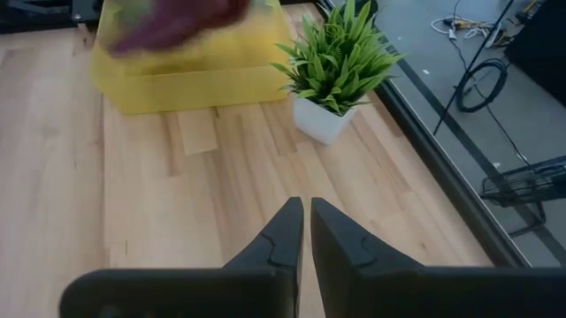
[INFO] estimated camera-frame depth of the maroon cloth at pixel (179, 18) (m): 0.32
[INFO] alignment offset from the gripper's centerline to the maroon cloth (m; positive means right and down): [-0.12, -0.09]
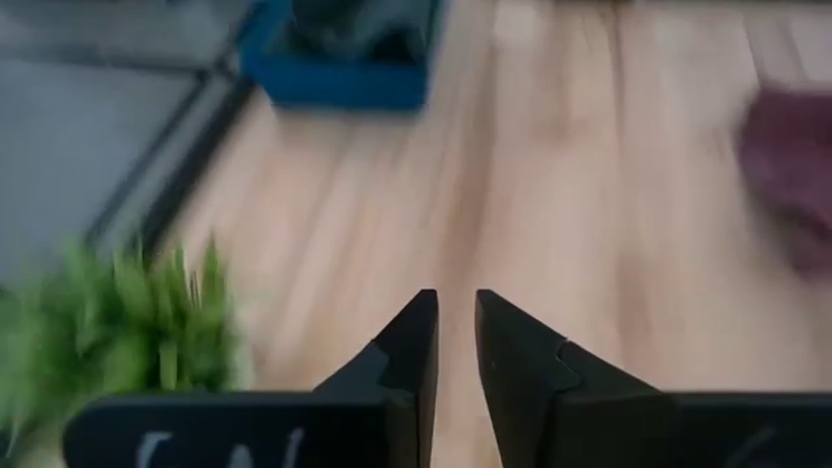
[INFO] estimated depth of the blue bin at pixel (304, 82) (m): 0.40
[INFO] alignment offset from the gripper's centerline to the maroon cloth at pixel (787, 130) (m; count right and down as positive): [0.30, -0.02]
